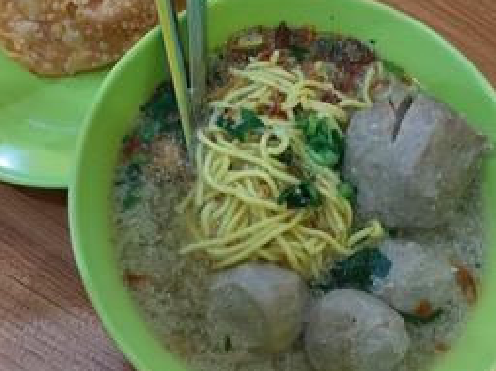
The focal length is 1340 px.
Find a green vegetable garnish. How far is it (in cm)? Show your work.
Pixel: (356, 270)
Opposite edges: (317, 284), (389, 260)
Apparent span = √((389 − 317)² + (284 − 260)²) = 76 px
Real span ≈ 2.9 cm
Distance = focal length × real span ÷ apparent span = 1340 × 2.9 ÷ 76 = 51.1 cm
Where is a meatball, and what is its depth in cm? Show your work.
Pixel: (411, 161)
Opposite edges: (346, 178), (485, 139)
Apparent span = √((485 − 346)² + (178 − 139)²) = 144 px
Real span ≈ 5.6 cm
Distance = focal length × real span ÷ apparent span = 1340 × 5.6 ÷ 144 = 52.1 cm
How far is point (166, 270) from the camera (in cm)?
52.1
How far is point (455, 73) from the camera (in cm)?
54.2
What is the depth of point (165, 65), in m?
0.547
